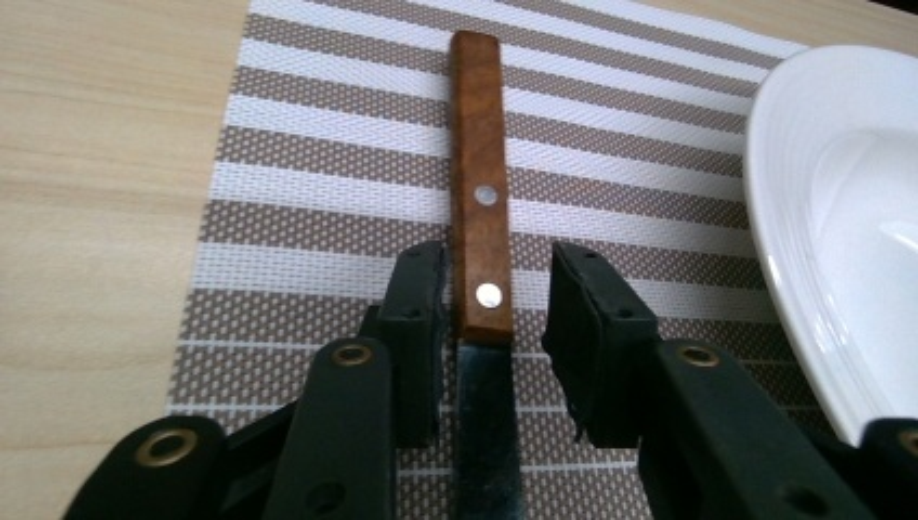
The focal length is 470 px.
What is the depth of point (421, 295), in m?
0.08
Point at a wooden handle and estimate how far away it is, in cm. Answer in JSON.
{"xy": [479, 163], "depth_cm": 11.0}
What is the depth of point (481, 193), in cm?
10.5
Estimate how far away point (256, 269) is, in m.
0.11
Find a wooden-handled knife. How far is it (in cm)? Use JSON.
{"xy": [486, 438], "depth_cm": 8.4}
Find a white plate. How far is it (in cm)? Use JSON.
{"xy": [832, 120], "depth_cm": 14.8}
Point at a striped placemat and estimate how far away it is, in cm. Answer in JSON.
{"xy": [633, 79], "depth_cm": 18.1}
